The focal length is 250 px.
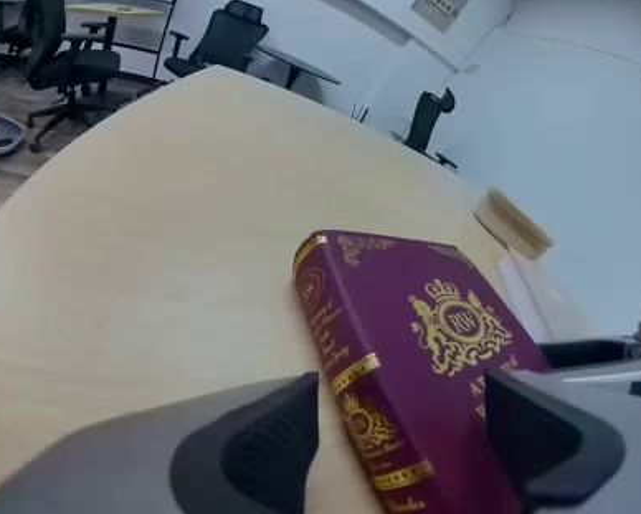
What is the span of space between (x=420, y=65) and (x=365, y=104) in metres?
0.73

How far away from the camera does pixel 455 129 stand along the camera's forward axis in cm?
206.7

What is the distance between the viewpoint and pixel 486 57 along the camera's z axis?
1744mm

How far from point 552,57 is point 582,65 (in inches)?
12.35

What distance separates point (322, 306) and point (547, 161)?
193.2 centimetres

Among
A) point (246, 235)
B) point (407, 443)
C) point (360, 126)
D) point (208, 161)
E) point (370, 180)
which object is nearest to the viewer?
point (407, 443)

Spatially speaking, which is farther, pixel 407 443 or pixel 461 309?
pixel 461 309

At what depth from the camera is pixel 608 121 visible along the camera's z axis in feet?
2.39

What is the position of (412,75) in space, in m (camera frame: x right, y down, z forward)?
(0.846, -1.954, 2.159)

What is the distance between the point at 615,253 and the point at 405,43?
8.558 feet

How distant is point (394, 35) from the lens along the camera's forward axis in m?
1.90

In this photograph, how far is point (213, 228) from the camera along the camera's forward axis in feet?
0.61

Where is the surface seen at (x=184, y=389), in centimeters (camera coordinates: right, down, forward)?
(-6.4, 5.8, 10.7)

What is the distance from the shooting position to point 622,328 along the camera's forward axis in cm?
63.0

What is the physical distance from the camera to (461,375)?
107 millimetres

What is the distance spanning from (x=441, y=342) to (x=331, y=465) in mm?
84

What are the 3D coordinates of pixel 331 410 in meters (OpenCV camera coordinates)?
(0.002, 0.079, 0.119)

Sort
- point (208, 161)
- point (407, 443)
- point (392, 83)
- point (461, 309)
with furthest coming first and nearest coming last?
point (392, 83) → point (208, 161) → point (461, 309) → point (407, 443)

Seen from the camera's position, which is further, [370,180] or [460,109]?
[460,109]

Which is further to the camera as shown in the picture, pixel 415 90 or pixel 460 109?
pixel 415 90

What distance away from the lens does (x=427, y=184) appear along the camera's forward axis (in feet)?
1.72

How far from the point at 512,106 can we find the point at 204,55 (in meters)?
2.61

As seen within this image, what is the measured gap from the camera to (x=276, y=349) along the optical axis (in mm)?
137
